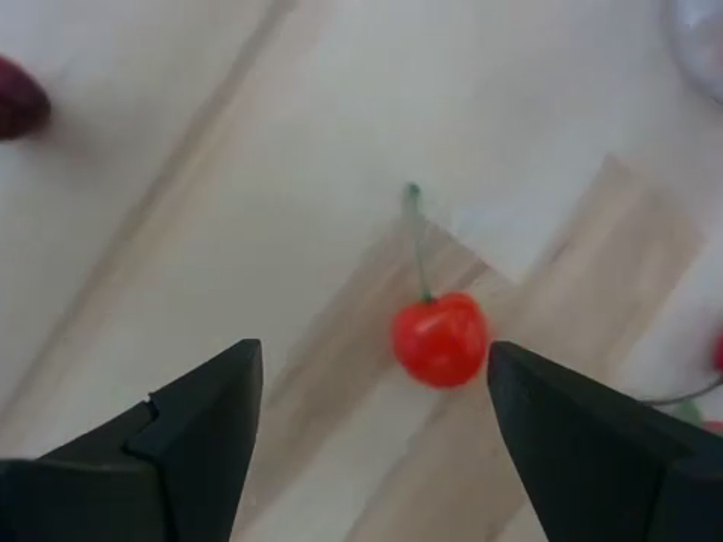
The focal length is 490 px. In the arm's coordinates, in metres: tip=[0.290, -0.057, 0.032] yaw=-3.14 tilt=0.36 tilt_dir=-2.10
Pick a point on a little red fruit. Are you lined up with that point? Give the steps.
Little red fruit: at (440, 328)
Going straight down, the gripper lands at: (347, 338)
Gap right in the image ≈ 0.021 m
Gap up in the image ≈ 0.005 m
Image right, in the arm's axes = (cos(yaw), sin(yaw)) = (cos(-3.14), sin(-3.14)) = (-1.000, -0.002)
Image up, in the arm's axes = (-sin(yaw), cos(yaw)) = (0.002, -1.000)
Move = gap right × image right + gap up × image up = 0.021 × (-1.000, -0.002) + 0.005 × (0.002, -1.000) = (-0.021, -0.005) m
Target = tip + move = (0.290, -0.057) + (-0.021, -0.005) = (0.269, -0.062) m
Length of the move = √((-0.021)² + (-0.005)²) = 0.022 m
Lined up (within 0.02 m)? 0.022 ≥ 0.02, so no
